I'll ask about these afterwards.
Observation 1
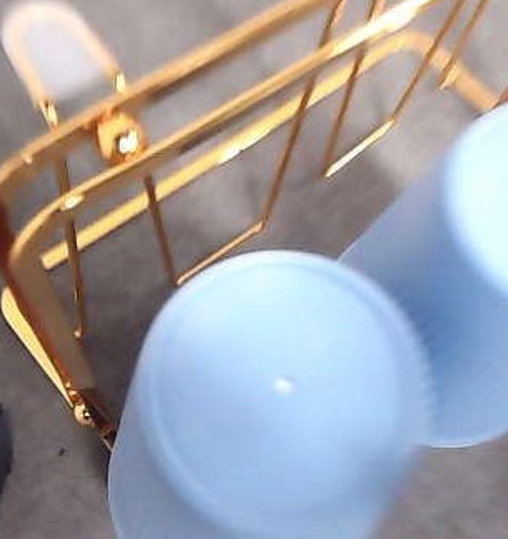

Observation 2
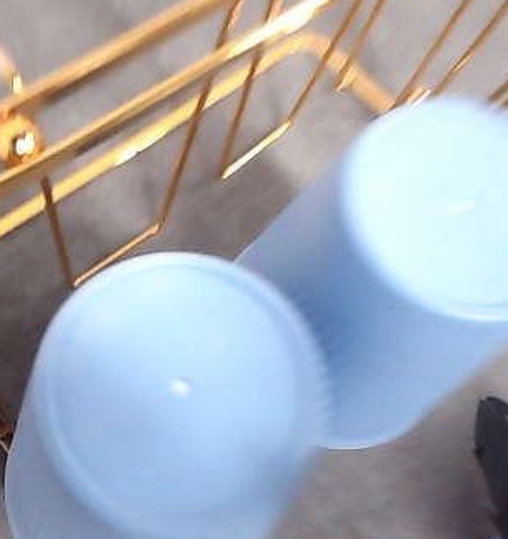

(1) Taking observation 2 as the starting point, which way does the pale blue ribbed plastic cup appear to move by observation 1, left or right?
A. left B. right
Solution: B. right
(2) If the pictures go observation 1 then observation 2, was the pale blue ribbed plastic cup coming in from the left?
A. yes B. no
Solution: B. no
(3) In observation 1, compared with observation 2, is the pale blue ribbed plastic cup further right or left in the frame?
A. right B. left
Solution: A. right
